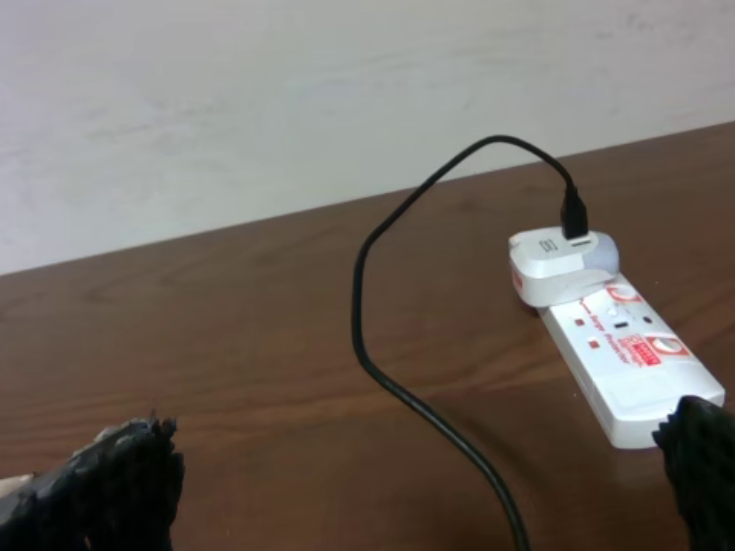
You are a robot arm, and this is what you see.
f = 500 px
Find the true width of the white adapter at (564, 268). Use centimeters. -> Best guess: 7.0 cm.
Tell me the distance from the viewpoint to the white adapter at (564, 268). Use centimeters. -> Close to 32.4 cm.
